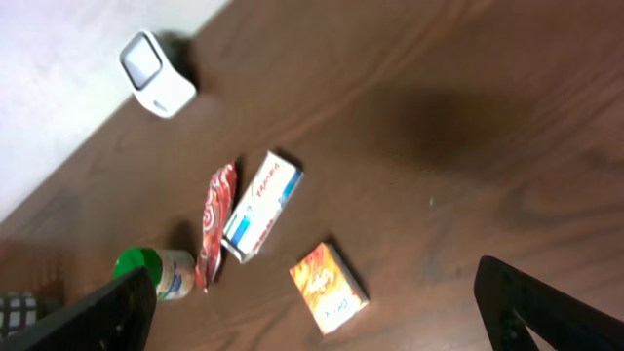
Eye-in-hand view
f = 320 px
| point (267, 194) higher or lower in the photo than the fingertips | higher |
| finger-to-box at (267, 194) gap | 288 millimeters |
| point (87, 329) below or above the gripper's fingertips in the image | below |
